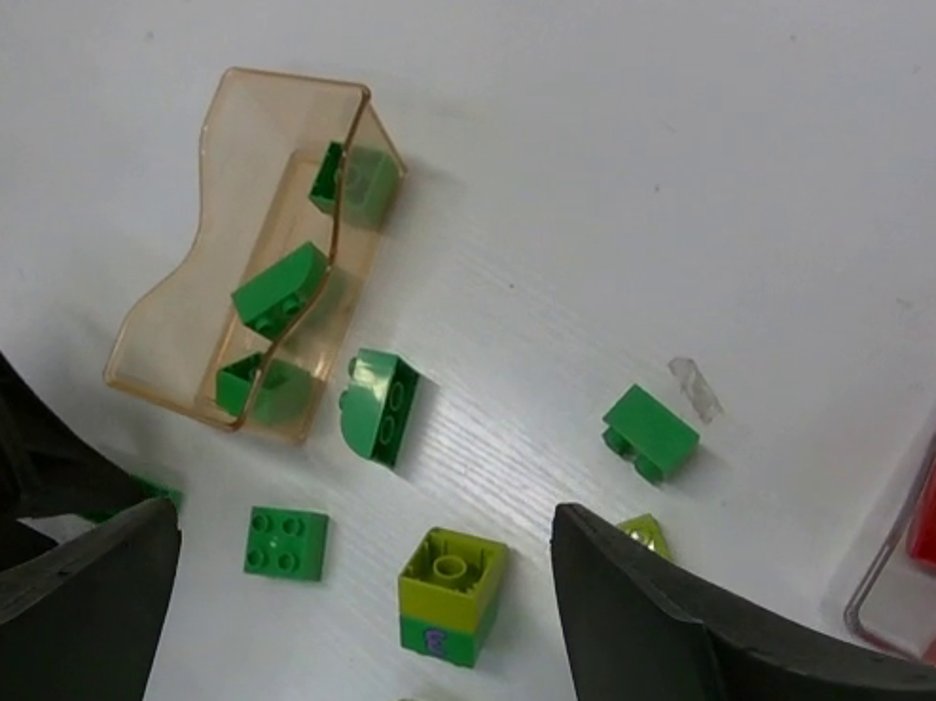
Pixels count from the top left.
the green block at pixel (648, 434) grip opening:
0.02 metres
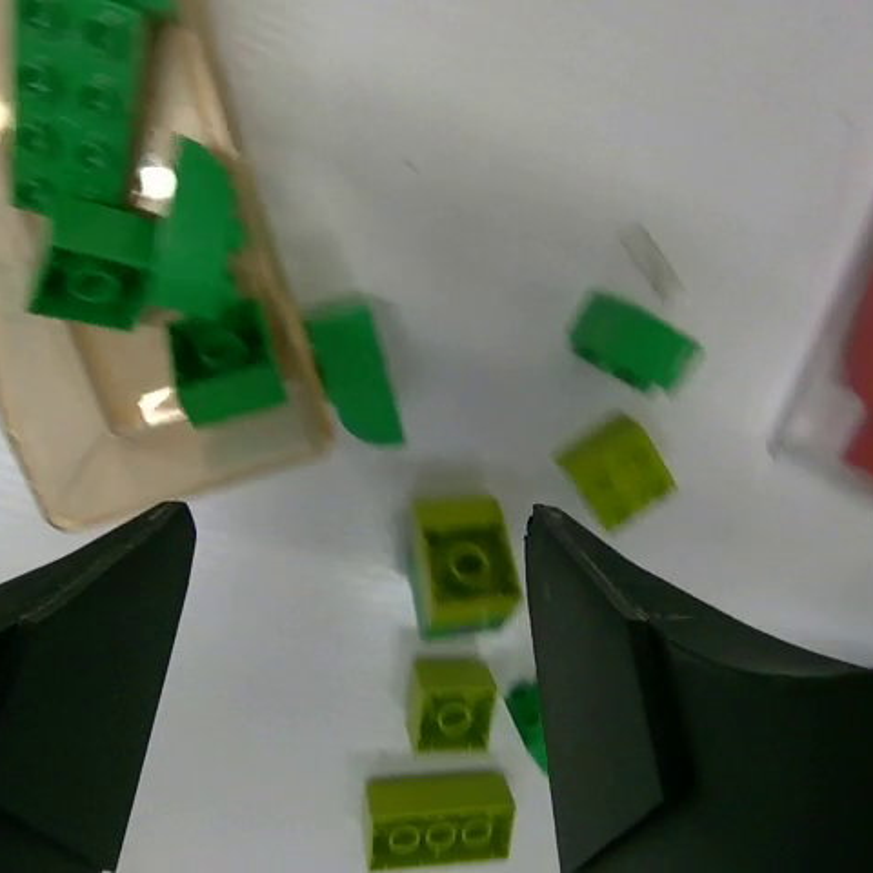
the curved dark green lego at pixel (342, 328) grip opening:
0.02 metres
